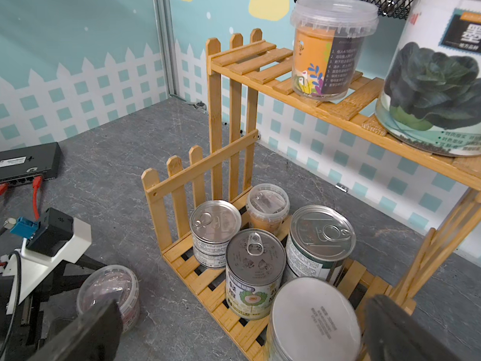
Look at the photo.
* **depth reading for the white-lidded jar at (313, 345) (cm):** 24.1
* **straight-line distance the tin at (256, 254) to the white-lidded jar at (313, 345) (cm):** 11.4
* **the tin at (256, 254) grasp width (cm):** 6.8
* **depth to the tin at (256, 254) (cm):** 33.0
